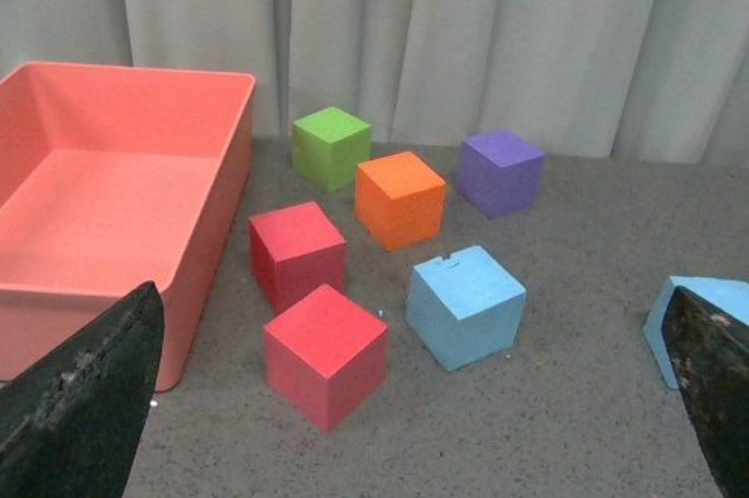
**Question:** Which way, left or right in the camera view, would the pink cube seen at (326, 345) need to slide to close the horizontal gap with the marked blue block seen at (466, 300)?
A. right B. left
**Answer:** A

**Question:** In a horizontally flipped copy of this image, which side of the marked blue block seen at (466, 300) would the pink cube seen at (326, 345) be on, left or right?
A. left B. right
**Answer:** B

